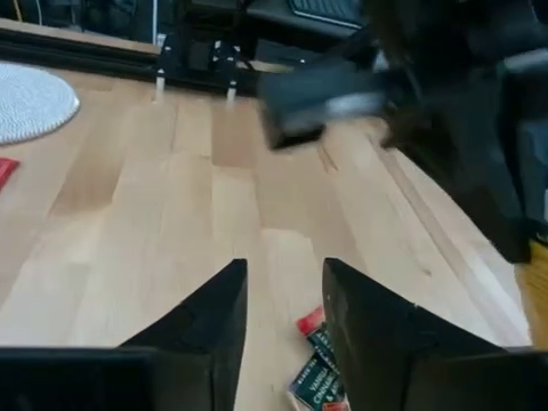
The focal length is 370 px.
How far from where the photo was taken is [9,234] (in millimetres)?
276

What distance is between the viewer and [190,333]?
0.059m

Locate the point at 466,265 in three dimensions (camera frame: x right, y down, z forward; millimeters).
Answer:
(195, 61, 385)

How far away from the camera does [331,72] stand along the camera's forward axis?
0.145 m

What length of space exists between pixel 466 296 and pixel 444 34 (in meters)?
0.272

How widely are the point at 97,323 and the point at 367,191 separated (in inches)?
12.92

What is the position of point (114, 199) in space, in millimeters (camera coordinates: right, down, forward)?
(-149, -6, 336)

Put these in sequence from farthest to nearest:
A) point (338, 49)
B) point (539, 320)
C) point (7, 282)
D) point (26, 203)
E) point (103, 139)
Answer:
point (338, 49) > point (103, 139) > point (26, 203) > point (7, 282) > point (539, 320)

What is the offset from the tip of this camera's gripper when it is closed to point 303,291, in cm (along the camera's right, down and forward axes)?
(2.0, 5.1, 19.6)

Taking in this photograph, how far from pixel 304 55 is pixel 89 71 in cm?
48.1

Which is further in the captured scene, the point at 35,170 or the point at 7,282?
the point at 35,170

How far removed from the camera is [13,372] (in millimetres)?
33

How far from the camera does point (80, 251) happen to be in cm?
28.0

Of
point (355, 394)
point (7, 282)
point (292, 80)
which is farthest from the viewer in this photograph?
point (7, 282)

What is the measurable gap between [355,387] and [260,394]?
17.0 centimetres

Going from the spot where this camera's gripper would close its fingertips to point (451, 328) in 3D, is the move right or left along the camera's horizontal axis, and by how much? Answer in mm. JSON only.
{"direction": "right", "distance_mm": 28}

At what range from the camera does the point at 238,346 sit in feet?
0.261

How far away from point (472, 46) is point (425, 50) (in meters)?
0.019

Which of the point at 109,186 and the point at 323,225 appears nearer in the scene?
the point at 109,186

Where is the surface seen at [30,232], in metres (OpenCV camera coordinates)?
(-0.195, 0.021, 0.283)

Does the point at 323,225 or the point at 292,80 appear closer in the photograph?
the point at 292,80

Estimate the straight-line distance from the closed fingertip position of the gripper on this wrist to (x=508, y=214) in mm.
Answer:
105

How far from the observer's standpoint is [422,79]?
0.152m

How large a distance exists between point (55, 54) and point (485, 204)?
0.576 meters

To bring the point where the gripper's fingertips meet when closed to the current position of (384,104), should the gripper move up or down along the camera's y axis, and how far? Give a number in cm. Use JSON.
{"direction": "up", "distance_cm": 6.3}

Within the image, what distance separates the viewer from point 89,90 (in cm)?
48.7

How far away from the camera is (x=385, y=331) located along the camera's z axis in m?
0.068
